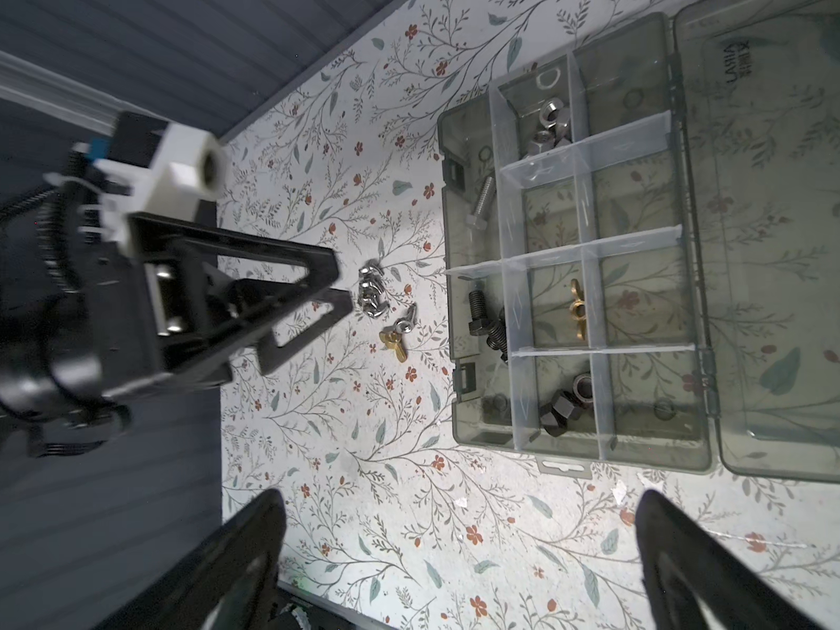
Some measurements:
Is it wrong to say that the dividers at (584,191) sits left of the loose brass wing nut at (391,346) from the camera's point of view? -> yes
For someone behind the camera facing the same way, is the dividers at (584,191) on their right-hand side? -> yes
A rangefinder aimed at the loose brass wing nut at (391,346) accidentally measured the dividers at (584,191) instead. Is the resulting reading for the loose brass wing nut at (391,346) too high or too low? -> too low
